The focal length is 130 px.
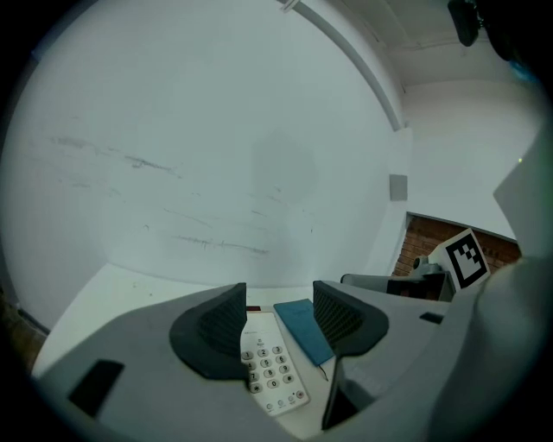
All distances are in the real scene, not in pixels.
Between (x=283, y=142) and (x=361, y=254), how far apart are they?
2.784 ft

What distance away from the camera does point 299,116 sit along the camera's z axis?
0.38 meters

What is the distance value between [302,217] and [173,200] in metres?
0.41

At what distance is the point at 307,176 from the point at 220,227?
0.33m

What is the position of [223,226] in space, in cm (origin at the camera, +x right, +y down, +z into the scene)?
(-15.0, 1.9, 34.7)

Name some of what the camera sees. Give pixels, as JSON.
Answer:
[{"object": "keypad", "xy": [269, 371]}]

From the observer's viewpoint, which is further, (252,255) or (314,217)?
(314,217)

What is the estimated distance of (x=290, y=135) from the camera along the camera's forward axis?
1.254 ft

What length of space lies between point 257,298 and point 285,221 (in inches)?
10.68

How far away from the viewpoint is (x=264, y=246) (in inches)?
16.66

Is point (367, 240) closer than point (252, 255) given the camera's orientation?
No

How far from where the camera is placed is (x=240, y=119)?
0.991 feet

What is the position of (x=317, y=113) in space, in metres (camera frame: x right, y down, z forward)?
(0.156, -0.412, 0.411)

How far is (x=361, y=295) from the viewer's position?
5.7cm

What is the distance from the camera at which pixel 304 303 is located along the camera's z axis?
16.11 inches

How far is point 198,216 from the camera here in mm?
310

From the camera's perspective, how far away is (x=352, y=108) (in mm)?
496

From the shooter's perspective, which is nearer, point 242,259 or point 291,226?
point 242,259
